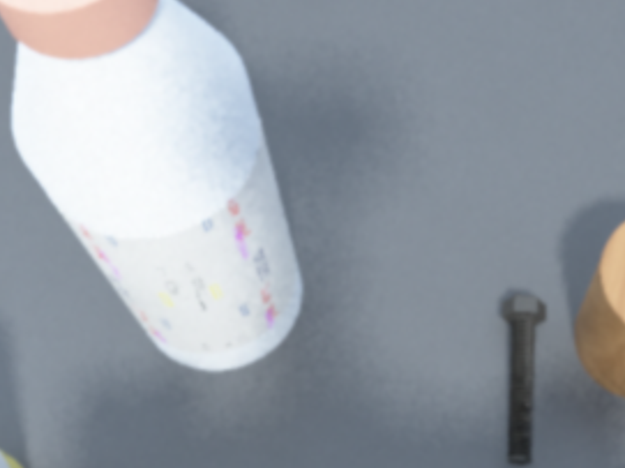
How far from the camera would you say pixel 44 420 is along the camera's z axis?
11.68 inches

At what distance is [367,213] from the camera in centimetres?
32.0

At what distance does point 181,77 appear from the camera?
19.6 cm

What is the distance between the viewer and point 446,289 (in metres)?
0.304

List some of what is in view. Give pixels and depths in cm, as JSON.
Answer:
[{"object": "bottle", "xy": [141, 127], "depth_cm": 19.5}, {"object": "bolt", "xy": [522, 372], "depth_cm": 27.8}]
